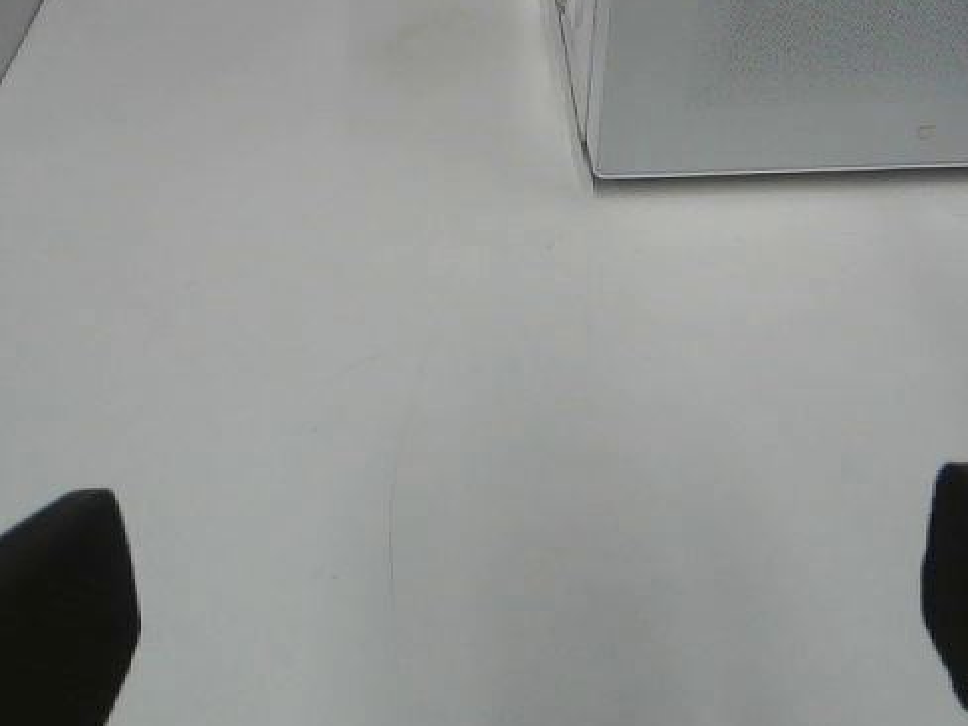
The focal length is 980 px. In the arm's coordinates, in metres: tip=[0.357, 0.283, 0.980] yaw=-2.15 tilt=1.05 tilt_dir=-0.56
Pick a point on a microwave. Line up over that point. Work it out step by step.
Microwave: at (881, 10)
Spot straight below the gripper: below the picture
Gap right in the picture ≈ 0.174 m
Gap up in the picture ≈ 0.350 m
Picture right, in the arm's axes = (cos(yaw), sin(yaw)) = (cos(-2.15), sin(-2.15)) = (-0.547, -0.837)
Picture up, in the arm's axes = (-sin(yaw), cos(yaw)) = (0.837, -0.547)
Move = gap right × picture right + gap up × picture up = 0.174 × (-0.547, -0.837) + 0.350 × (0.837, -0.547) = (0.198, -0.337) m
Goal = tip + move = (0.357, 0.283) + (0.198, -0.337) = (0.555, -0.054) m
Length of the move = √(0.198² + (-0.337)²) = 0.391 m
Lined up before moving (within 0.02 m)? 0.391 ≥ 0.02, so no
